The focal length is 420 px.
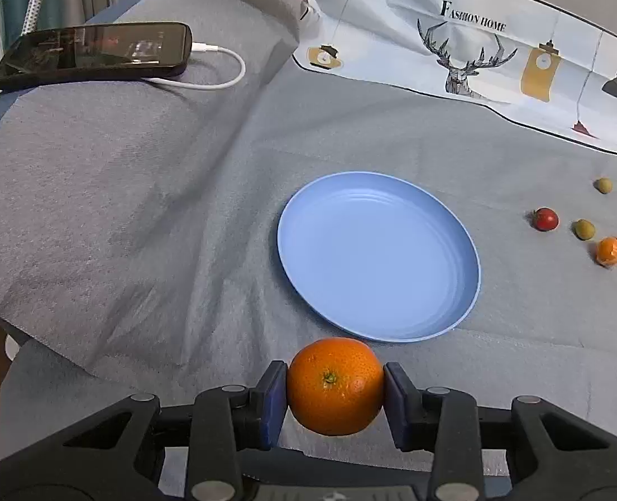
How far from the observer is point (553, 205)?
49.5 centimetres

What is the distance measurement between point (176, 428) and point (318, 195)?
34.5 centimetres

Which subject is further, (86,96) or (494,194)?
(494,194)

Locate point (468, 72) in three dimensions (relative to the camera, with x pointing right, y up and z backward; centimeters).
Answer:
(27.9, 32.3, -65.6)

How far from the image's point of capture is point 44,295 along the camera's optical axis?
190 millimetres

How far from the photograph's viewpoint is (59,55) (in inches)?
10.13

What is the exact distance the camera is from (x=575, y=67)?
23.50 inches

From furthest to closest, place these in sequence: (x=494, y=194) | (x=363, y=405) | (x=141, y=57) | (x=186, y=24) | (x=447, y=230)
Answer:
(x=494, y=194) → (x=447, y=230) → (x=186, y=24) → (x=141, y=57) → (x=363, y=405)

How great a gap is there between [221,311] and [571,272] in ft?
1.309

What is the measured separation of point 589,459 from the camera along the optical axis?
0.187 ft

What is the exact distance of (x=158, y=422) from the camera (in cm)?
8.8

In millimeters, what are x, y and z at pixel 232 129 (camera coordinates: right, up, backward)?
(-75, 118, -389)

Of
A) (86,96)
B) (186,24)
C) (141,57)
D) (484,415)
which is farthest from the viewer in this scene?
(186,24)

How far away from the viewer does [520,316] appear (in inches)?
15.04

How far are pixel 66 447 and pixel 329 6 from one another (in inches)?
27.85

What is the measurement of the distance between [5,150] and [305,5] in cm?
40.4

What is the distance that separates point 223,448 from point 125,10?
0.406 m

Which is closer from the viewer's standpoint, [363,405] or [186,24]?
[363,405]

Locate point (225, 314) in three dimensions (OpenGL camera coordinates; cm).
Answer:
(-7.0, -5.3, -34.0)

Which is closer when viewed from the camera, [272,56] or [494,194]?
[272,56]

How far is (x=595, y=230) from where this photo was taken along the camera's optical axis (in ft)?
1.571

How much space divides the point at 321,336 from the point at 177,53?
25.5cm

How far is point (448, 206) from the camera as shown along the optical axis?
46.5 cm
